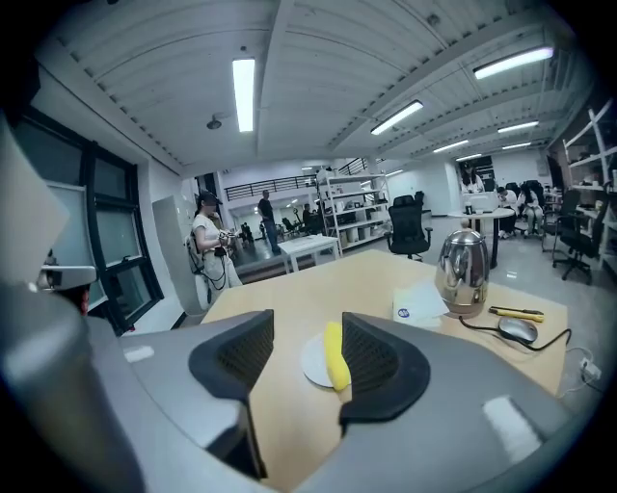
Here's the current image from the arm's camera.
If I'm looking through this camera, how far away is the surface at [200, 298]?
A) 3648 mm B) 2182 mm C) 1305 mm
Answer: C) 1305 mm
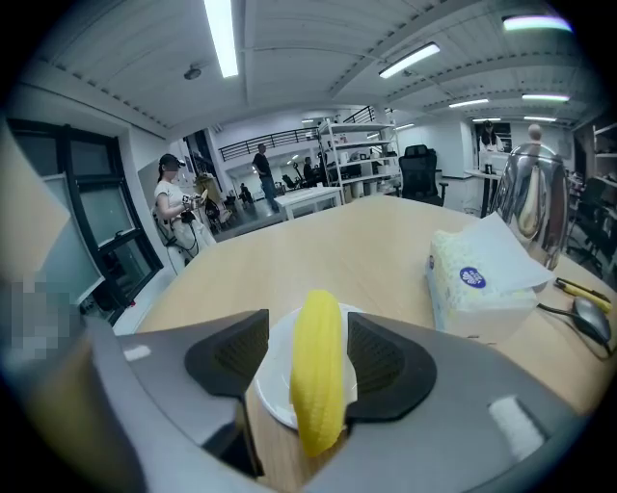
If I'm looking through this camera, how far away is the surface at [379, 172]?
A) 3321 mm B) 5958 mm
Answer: A) 3321 mm
